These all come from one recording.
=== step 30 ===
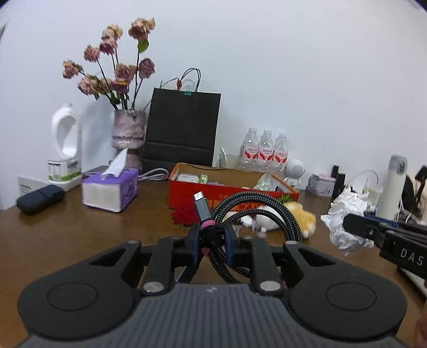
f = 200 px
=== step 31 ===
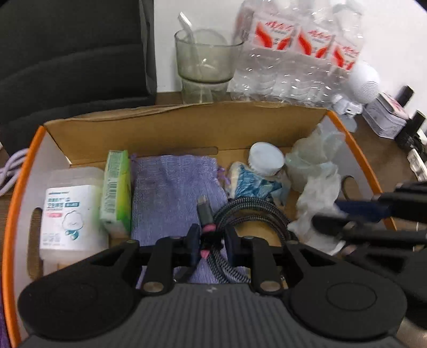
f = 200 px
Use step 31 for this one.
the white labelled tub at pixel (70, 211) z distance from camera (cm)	13.0
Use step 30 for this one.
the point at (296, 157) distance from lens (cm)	80.4
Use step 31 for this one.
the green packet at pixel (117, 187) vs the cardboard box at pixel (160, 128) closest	green packet
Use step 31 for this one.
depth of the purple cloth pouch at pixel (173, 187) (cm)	18.5
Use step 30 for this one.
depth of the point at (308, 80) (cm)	72.1
